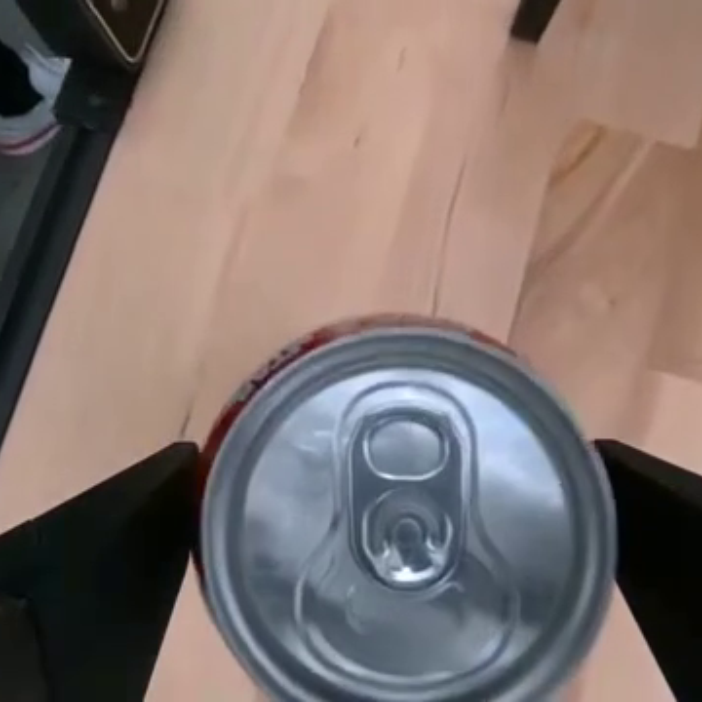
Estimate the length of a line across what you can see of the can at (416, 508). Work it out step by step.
Physical size ≈ 5.6 cm
Opposite edges: (201, 508), (613, 508)
Apparent size = 613 - 201 = 412 px
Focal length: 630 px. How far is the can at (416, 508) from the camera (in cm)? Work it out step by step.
Distance from the camera = focal length × physical size / apparent size = 630 × 5.6 / 412 = 8.6 cm
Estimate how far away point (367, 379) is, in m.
0.087
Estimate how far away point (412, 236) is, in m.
0.215
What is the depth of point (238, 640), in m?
0.085
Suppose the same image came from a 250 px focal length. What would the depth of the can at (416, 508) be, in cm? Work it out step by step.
Distance from the camera = focal length × physical size / apparent size = 250 × 5.6 / 412 = 3.4 cm
